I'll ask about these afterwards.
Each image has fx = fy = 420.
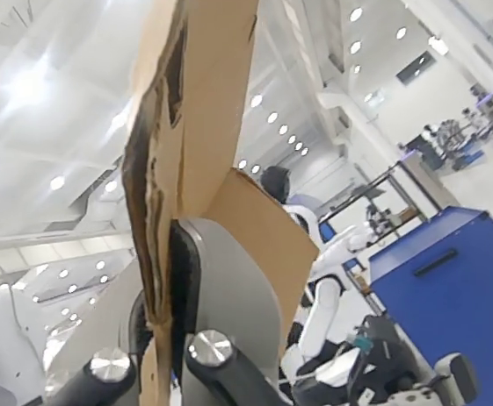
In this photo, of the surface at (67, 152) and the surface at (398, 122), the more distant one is the surface at (398, 122).
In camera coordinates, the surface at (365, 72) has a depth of 7.16 m.
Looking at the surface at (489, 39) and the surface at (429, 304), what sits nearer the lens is the surface at (429, 304).
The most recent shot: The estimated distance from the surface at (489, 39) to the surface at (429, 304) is 4.57 m.
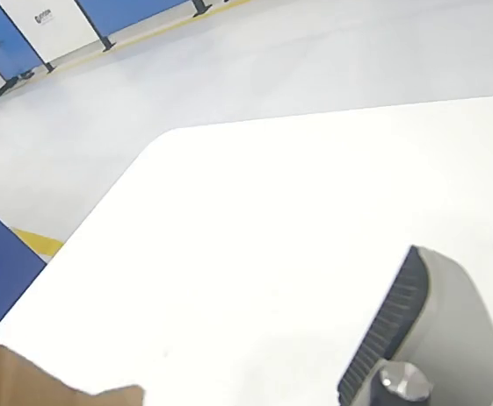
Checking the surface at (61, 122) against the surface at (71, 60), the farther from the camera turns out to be the surface at (71, 60).
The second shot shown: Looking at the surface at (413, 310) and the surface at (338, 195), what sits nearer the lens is the surface at (413, 310).
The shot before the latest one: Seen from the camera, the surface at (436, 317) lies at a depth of 1.41 m.
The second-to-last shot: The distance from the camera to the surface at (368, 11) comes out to 6.92 m.
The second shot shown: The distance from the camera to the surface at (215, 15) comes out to 3.63 m.
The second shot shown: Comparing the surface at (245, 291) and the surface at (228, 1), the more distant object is the surface at (228, 1).
